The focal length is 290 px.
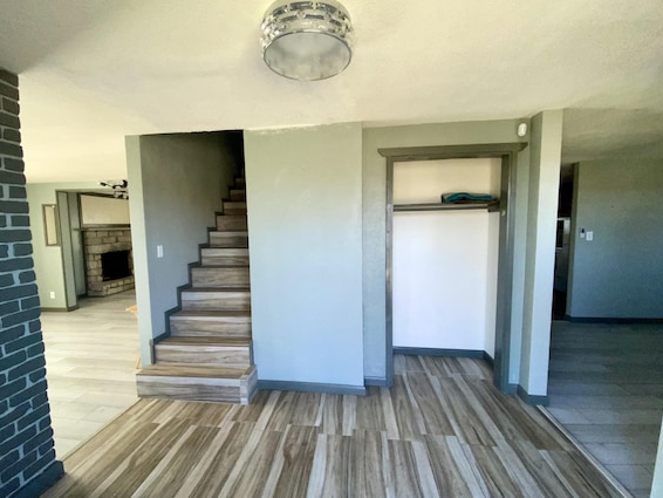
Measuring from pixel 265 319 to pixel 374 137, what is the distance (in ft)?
5.92

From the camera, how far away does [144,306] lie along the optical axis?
260 centimetres

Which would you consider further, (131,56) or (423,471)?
(423,471)

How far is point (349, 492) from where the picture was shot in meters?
1.55

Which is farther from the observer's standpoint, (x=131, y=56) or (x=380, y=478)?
(x=380, y=478)

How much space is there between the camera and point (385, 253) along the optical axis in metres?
2.55

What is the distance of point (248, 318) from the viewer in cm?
270

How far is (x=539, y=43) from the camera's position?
136 centimetres

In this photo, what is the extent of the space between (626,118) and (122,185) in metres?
6.03

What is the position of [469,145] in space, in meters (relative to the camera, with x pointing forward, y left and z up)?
(2.44, -1.10, 0.83)

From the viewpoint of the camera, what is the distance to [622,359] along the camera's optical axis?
319cm

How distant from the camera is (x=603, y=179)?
4.18 m

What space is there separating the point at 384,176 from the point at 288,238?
0.97m

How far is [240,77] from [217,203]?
2.44m

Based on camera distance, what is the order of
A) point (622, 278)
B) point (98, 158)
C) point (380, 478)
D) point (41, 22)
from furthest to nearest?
point (622, 278) → point (98, 158) → point (380, 478) → point (41, 22)

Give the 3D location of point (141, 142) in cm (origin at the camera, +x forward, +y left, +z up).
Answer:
(251, 167, 93)

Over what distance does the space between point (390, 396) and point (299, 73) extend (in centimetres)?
240

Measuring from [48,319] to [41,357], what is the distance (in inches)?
179

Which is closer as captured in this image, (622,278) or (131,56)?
(131,56)

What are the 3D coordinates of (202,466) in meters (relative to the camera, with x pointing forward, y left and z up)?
(1.71, 0.78, -1.31)

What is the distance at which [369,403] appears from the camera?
2.36 m

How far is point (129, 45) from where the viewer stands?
127 centimetres

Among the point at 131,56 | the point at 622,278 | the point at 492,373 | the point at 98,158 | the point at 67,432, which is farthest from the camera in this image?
the point at 622,278
